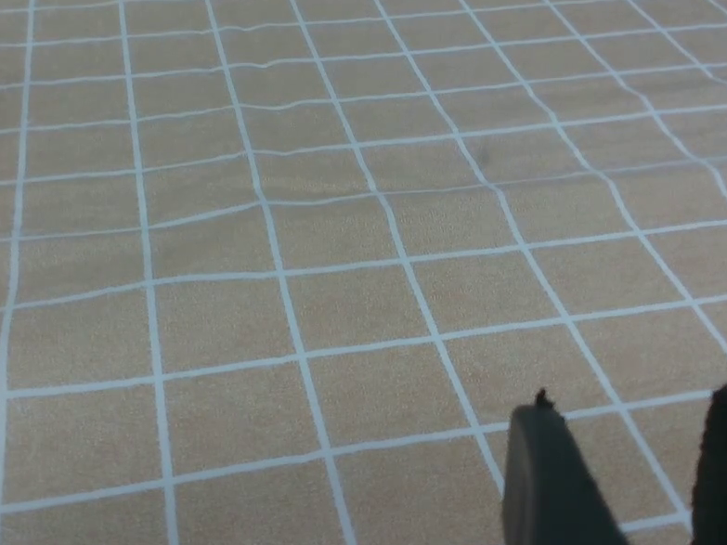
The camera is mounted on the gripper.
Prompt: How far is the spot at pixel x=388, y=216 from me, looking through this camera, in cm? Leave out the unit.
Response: 33.4

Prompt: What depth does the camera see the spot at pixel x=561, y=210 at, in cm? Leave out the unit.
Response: 34.2

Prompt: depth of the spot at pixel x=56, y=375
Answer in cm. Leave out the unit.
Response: 26.3

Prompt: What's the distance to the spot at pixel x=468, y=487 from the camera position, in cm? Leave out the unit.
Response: 24.2

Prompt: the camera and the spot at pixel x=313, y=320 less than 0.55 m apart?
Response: yes

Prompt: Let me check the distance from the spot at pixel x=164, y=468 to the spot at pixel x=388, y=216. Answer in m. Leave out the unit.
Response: 0.139

